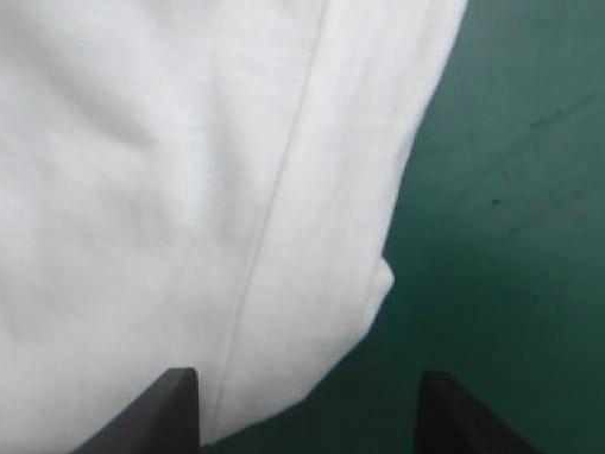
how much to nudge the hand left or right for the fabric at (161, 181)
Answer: My estimate is 1.3 inches left.
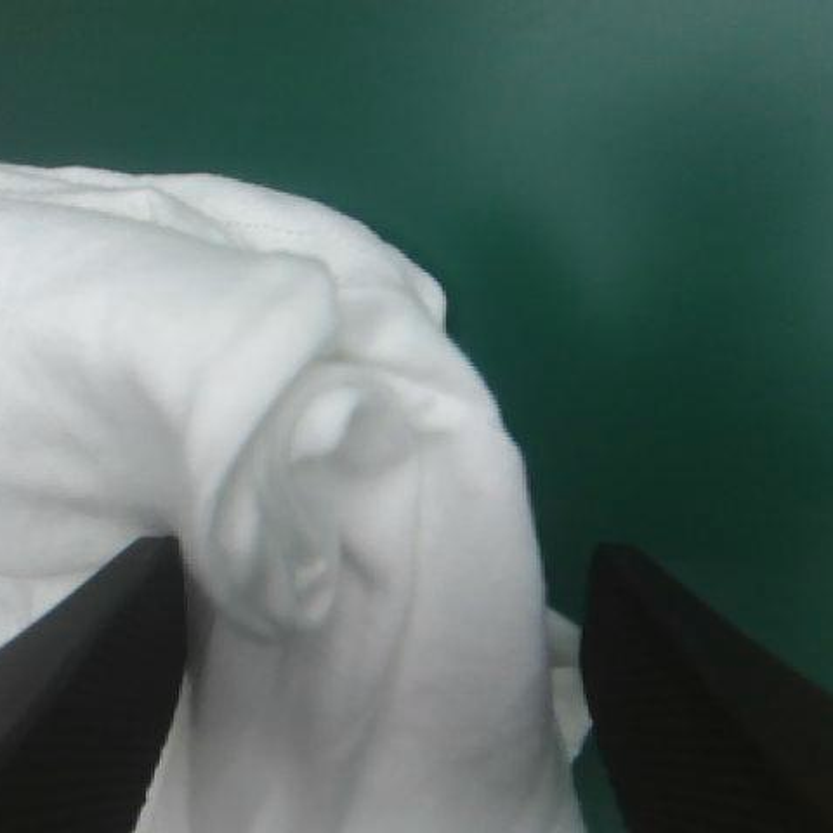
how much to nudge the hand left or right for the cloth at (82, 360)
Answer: My estimate is 1.5 inches left.
